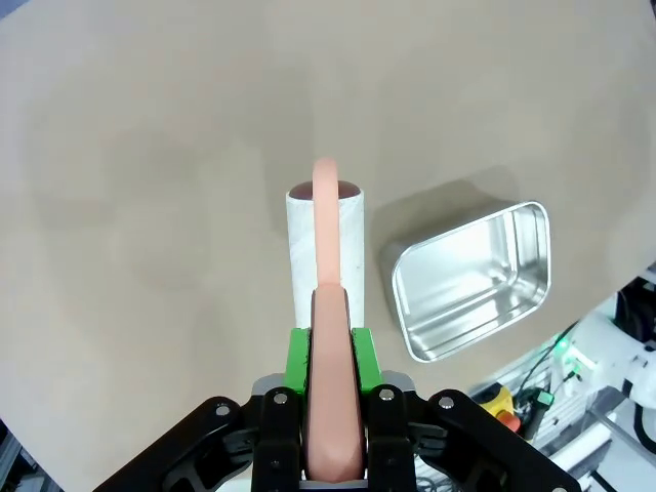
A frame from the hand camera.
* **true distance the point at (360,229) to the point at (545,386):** 79.3 cm
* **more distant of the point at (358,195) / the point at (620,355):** The point at (620,355)
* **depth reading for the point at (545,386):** 72.4 cm
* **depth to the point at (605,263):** 46.5 cm
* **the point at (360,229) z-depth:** 19.4 cm
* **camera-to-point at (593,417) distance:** 82.2 cm
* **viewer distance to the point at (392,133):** 33.7 cm
